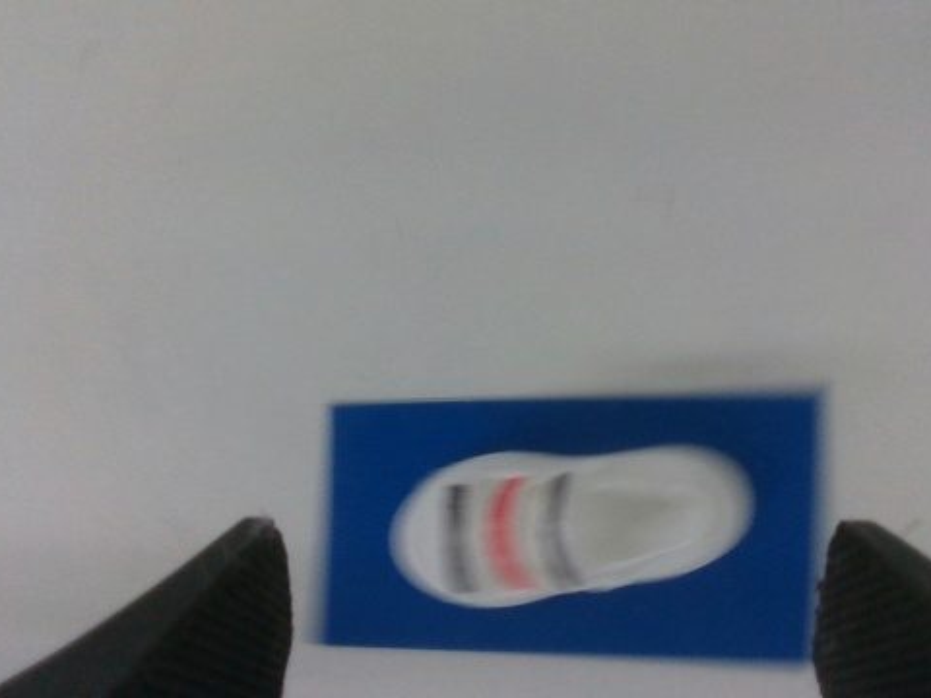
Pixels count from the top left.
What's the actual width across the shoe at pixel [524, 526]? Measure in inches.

About 2.0 inches

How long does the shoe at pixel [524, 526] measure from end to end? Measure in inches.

About 5.4 inches

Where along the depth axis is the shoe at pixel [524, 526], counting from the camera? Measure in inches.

About 12.7 inches

